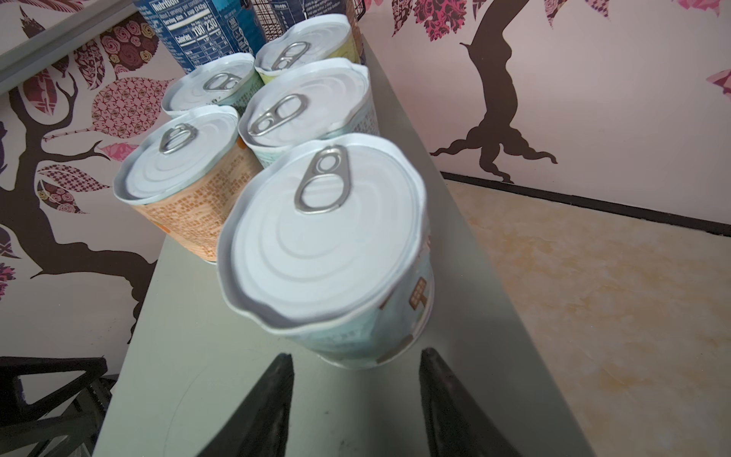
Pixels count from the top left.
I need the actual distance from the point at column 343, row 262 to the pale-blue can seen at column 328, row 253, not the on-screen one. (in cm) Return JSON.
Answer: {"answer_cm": 0.6}
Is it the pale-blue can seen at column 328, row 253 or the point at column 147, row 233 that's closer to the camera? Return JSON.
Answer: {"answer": "pale-blue can seen at column 328, row 253"}
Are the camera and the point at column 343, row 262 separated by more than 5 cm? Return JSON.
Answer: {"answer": true}
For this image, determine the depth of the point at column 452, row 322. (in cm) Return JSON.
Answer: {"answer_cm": 11.4}
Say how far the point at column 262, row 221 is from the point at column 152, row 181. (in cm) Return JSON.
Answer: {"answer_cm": 8.1}
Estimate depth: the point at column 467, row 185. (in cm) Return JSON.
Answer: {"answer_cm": 58.3}
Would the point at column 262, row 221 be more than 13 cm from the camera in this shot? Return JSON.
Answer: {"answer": false}
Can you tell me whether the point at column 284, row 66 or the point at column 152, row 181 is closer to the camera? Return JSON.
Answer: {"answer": "point at column 152, row 181"}
